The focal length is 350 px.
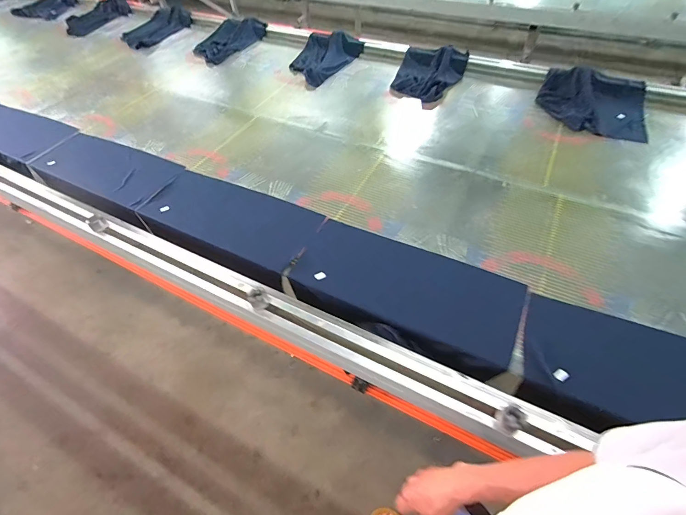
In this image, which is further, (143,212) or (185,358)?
(185,358)

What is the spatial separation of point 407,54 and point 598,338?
1248 mm

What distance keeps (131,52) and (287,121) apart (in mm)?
996

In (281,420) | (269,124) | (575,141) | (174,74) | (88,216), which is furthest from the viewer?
(174,74)

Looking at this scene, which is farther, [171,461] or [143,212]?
[171,461]

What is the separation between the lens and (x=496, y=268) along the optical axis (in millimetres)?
786

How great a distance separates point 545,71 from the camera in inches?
47.28

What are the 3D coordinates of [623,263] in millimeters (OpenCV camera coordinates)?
(613, 14, 770)

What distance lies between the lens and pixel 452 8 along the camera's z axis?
1.845 meters

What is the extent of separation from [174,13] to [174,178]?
135.9 centimetres

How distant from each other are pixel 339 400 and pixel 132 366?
0.889 meters

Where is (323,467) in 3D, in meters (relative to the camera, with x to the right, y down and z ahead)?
(-0.068, 0.732, 1.230)

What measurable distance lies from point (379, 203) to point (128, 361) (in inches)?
51.31

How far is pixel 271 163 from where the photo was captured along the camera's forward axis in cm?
106.6

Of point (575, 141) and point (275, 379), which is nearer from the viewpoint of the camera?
point (575, 141)

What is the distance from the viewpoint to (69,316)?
1.703 m

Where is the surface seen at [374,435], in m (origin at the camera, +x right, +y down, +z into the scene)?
(0.116, 0.657, 1.305)

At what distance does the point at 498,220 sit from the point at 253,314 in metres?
0.626

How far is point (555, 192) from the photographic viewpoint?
0.923m

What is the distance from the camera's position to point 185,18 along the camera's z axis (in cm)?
181.8

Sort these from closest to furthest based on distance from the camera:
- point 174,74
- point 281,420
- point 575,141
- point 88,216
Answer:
point 88,216 → point 575,141 → point 281,420 → point 174,74

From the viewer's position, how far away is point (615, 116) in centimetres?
108.9

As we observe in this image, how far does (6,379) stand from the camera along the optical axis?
4.840ft
